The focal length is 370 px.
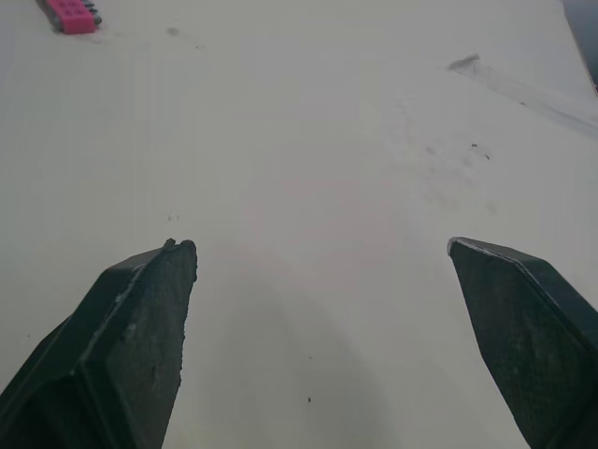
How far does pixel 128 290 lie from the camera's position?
2.51 inches

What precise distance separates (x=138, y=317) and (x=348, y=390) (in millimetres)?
85

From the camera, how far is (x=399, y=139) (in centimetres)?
23.4

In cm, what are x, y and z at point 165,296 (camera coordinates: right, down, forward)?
(-2.8, 1.4, 7.7)

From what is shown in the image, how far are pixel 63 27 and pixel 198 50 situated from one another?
76 millimetres

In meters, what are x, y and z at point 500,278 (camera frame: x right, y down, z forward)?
(0.042, 0.011, 0.076)

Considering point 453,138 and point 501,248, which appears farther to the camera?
point 453,138

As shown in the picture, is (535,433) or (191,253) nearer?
(535,433)

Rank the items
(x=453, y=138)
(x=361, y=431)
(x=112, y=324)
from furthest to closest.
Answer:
1. (x=453, y=138)
2. (x=361, y=431)
3. (x=112, y=324)

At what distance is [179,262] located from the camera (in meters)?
0.089

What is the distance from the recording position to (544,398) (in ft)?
0.208

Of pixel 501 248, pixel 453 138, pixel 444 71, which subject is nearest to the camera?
pixel 501 248

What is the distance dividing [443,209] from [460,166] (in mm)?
49

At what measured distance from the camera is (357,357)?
5.18 inches

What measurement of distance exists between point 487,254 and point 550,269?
14 millimetres

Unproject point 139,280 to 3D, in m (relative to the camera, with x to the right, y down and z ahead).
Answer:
(-0.029, 0.010, 0.067)

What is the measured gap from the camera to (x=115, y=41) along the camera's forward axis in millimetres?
221

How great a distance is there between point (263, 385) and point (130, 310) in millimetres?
68

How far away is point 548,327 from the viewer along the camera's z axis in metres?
0.062

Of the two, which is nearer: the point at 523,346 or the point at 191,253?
the point at 523,346

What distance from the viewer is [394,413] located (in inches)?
4.64

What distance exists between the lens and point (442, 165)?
229 mm
